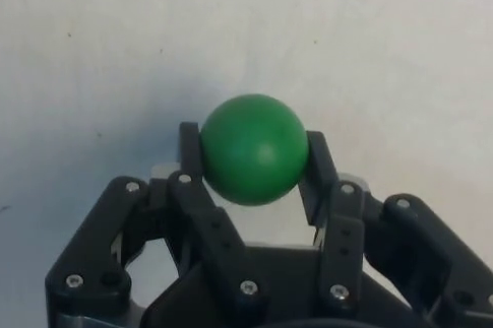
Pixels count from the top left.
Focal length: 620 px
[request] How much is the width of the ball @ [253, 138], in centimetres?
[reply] ~3.4 cm
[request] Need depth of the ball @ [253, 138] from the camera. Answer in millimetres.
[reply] ~198 mm
